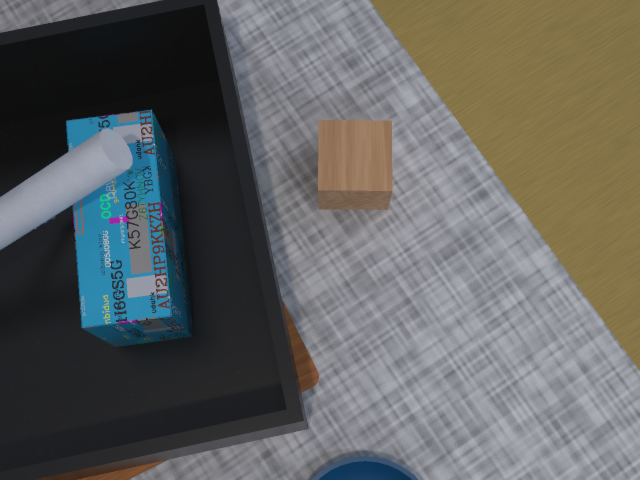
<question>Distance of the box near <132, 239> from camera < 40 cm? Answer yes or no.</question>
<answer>No.</answer>
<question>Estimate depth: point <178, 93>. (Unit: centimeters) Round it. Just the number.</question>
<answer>70</answer>
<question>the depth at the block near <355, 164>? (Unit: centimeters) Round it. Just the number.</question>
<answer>64</answer>
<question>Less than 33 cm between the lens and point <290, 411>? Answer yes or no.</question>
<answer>No.</answer>
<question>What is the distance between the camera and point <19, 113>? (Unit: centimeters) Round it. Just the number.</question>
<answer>68</answer>
